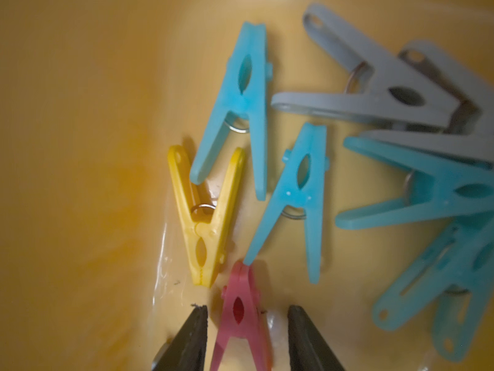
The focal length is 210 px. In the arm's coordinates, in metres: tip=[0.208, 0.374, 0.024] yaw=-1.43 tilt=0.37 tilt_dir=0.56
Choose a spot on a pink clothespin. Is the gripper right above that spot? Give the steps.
Pink clothespin: at (239, 323)
Where the gripper would land: (248, 314)
Offset right in the image ≈ -0.003 m
Offset up in the image ≈ -0.001 m
Image right, in the arm's axes = (cos(yaw), sin(yaw)) = (cos(-1.43), sin(-1.43)) = (0.140, -0.990)
Image up, in the arm's axes = (-sin(yaw), cos(yaw)) = (0.990, 0.140)
Move = offset right × image right + offset up × image up = -0.003 × (0.140, -0.990) + (-0.001) × (0.990, 0.140) = (-0.001, 0.003) m
Goal = tip + move = (0.208, 0.374) + (-0.001, 0.003) = (0.207, 0.377) m
Length of the move = √((-0.001)² + 0.003²) = 0.003 m
Lined up (within 0.02 m)? 0.003 < 0.02, so yes
